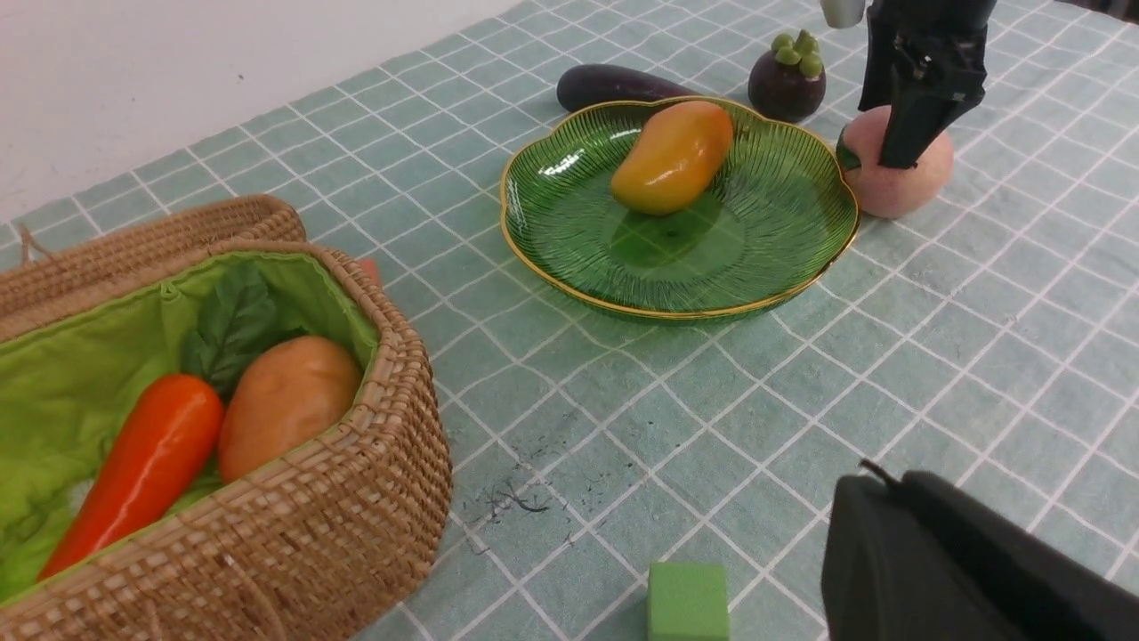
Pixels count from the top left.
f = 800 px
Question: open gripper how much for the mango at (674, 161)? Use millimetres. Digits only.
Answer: 58

